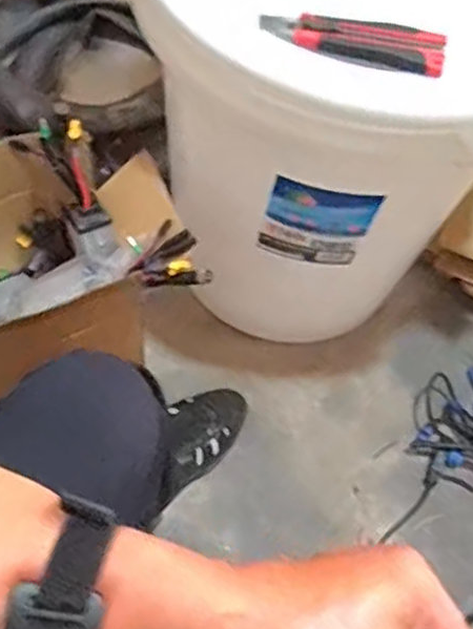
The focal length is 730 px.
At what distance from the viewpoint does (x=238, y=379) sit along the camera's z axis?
1.01 metres

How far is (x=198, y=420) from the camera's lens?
36.44 inches

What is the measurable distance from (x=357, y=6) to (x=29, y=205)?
1.357 ft

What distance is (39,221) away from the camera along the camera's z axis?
2.752ft

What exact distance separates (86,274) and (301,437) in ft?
1.31

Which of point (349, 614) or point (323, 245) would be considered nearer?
point (349, 614)

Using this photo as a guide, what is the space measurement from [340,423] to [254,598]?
0.71 m

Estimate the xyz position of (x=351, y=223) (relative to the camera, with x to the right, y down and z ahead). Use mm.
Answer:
(118, -95, 755)

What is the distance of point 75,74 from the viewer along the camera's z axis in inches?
48.93

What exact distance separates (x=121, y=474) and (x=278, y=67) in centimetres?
35.4

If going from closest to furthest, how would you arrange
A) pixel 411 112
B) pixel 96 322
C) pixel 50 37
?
pixel 411 112 < pixel 96 322 < pixel 50 37

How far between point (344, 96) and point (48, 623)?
0.47 metres

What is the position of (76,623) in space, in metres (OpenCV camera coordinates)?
(-0.060, 0.116, 0.275)

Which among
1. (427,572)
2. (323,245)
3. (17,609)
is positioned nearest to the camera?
(17,609)

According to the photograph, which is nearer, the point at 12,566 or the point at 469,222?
the point at 12,566

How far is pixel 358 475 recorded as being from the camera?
0.96 m

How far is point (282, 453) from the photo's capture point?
96.9 cm

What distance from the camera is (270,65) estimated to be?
612 mm

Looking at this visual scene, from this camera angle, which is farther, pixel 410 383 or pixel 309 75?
pixel 410 383

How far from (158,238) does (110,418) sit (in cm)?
26.7

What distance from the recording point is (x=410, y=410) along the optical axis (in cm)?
99.9

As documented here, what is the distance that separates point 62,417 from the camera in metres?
0.49

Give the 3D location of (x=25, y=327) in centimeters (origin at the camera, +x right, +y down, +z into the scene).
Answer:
(-19.5, 1.2, 67.0)
